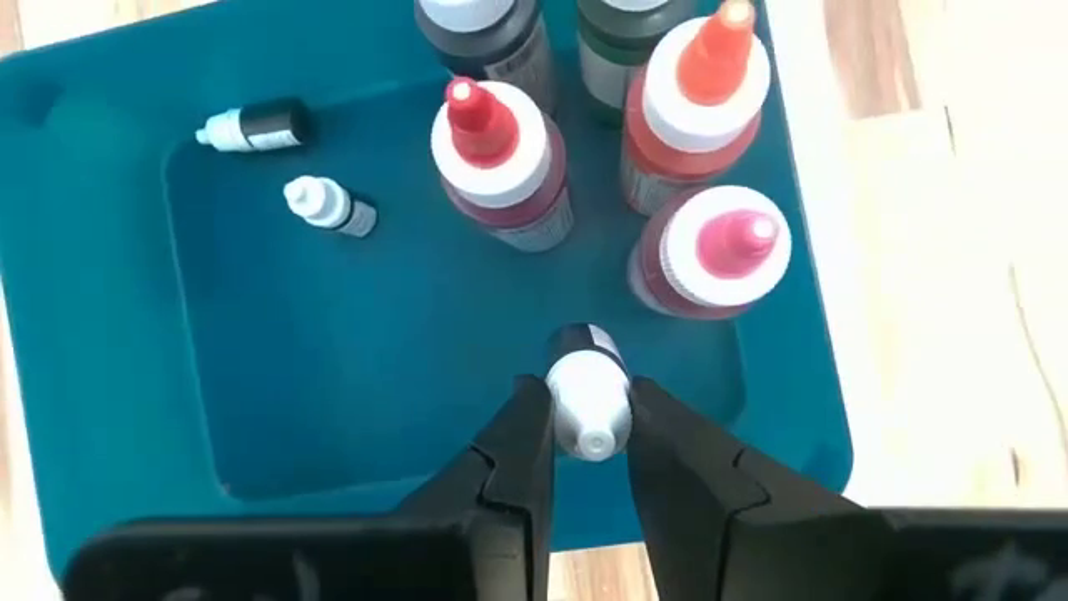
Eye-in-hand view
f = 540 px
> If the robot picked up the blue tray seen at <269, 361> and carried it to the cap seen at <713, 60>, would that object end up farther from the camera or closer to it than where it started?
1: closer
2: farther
1
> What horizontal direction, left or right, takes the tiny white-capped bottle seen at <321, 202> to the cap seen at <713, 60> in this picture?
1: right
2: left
1
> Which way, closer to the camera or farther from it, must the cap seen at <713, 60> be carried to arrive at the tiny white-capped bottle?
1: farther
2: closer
1
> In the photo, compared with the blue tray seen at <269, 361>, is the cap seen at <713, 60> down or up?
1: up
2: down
1
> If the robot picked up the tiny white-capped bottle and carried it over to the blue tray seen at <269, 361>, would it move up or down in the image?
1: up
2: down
2
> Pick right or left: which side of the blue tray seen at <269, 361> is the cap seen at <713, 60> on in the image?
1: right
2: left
1
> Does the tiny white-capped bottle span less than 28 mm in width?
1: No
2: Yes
2
